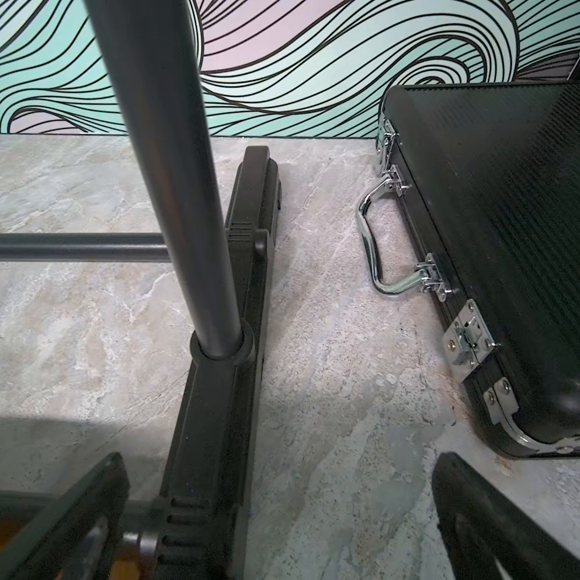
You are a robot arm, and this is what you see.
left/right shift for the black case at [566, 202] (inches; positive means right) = 7.3
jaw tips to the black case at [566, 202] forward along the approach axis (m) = 0.148
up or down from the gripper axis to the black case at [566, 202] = up
